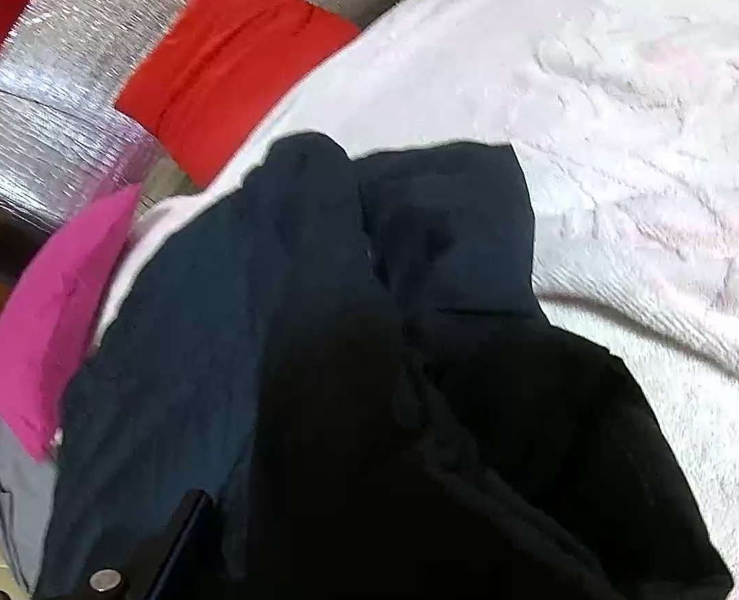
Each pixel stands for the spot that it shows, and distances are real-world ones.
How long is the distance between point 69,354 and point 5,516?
37.0 centimetres

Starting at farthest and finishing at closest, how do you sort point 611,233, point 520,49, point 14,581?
point 14,581, point 520,49, point 611,233

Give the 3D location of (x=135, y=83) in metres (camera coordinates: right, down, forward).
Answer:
(-0.445, -0.468, 0.685)

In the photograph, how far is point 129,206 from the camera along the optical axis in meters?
0.486

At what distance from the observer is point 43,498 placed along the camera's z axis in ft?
1.550

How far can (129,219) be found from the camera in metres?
0.498

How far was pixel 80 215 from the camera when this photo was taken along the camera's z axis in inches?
19.79

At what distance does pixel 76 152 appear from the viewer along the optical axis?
0.748 m

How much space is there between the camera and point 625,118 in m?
0.159

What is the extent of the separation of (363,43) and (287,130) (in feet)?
0.539

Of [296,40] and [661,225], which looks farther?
[296,40]

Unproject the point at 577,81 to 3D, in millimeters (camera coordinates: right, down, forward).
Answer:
(116, -125, 192)

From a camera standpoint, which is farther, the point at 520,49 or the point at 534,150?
the point at 520,49

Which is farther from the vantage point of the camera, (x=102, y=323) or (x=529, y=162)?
(x=102, y=323)

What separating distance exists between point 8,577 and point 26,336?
47.0cm

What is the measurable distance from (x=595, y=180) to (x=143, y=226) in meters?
0.599

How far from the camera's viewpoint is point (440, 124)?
0.818 feet

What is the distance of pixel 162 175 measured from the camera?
2.875ft

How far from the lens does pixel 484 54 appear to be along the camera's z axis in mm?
263

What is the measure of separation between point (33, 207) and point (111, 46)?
426 millimetres

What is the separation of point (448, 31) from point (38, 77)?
839mm

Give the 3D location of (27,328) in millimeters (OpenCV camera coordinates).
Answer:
(-450, 14, 429)

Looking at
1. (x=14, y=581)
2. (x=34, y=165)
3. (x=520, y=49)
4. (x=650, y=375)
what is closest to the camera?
(x=650, y=375)
